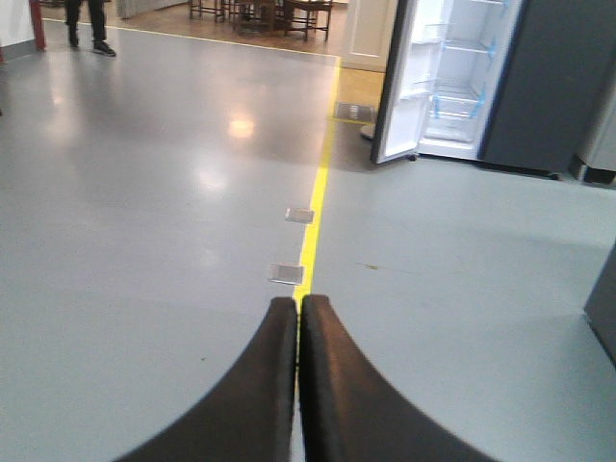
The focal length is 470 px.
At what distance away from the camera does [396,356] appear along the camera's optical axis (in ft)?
4.475

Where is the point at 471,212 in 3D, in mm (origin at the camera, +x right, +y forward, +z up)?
(810, 2227, -10)

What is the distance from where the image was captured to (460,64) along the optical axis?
9.771 feet

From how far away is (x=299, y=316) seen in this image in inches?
4.17

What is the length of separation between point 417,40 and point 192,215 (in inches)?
51.36

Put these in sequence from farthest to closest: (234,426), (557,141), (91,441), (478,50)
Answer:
(478,50) → (557,141) → (91,441) → (234,426)

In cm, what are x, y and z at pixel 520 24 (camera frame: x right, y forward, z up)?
(111.2, 239.5, 92.6)

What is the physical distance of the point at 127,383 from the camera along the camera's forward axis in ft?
3.958

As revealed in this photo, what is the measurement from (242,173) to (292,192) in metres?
0.307

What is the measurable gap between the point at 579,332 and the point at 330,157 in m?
1.513

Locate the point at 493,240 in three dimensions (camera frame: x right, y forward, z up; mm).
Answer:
(822, 2008, -126)

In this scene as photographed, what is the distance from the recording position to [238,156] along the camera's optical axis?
2.572 metres

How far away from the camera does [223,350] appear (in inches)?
52.27

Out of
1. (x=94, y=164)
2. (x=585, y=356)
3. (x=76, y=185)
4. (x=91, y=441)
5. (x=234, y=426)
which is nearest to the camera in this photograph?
(x=234, y=426)

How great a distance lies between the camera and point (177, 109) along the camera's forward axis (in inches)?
125.74

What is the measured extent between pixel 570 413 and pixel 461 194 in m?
1.294

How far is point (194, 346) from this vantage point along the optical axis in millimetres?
1336

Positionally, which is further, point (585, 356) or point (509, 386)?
point (585, 356)

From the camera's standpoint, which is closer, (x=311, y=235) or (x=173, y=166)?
(x=311, y=235)

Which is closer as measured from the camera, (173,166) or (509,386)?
(509,386)

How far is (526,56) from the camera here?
2439 millimetres

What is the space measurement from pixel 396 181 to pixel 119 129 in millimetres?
1597

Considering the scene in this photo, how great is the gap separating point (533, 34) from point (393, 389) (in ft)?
8.986
